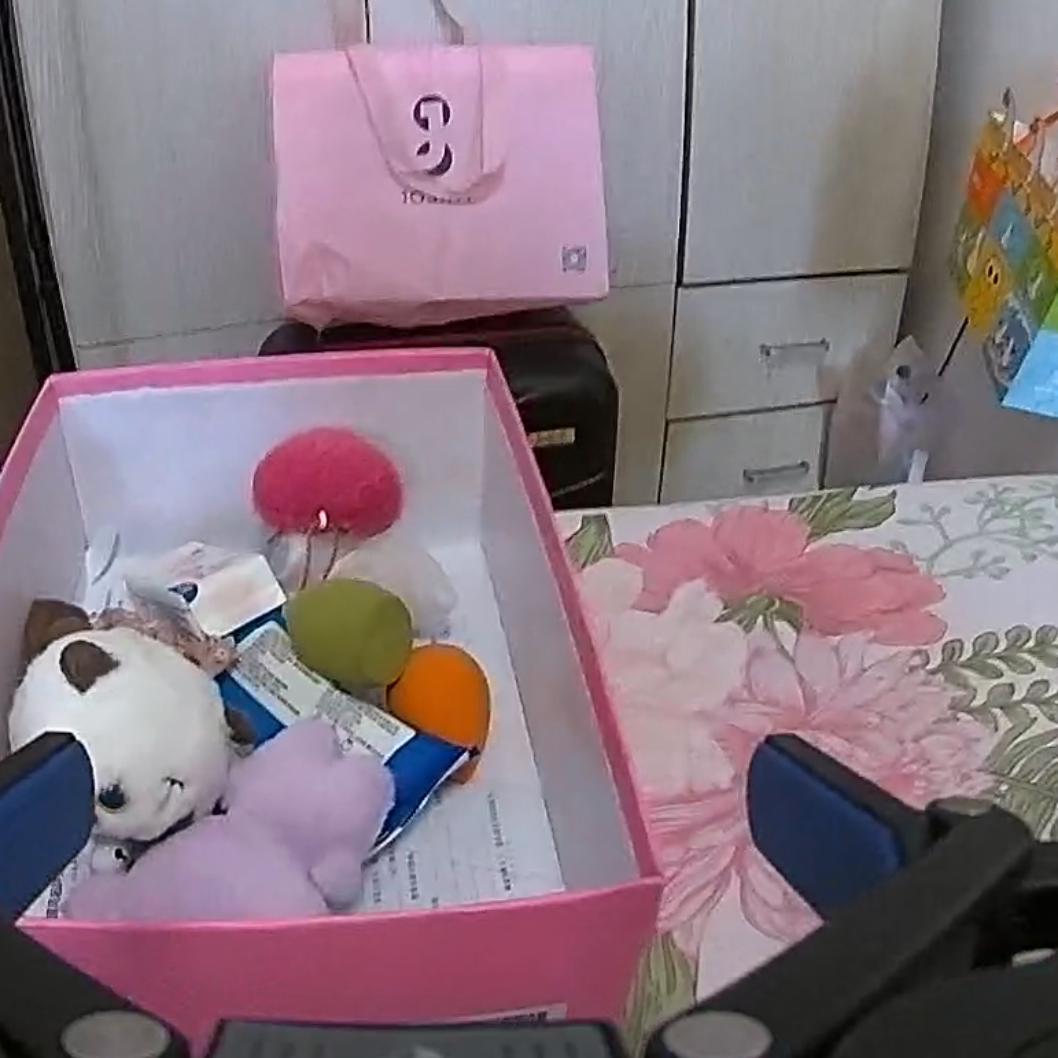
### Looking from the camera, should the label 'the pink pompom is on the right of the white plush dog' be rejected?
No

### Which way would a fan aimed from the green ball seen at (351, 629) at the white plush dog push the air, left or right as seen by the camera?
Left

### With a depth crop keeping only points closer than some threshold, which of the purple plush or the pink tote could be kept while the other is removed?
The purple plush

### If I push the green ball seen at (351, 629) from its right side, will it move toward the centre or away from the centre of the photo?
Away from the centre

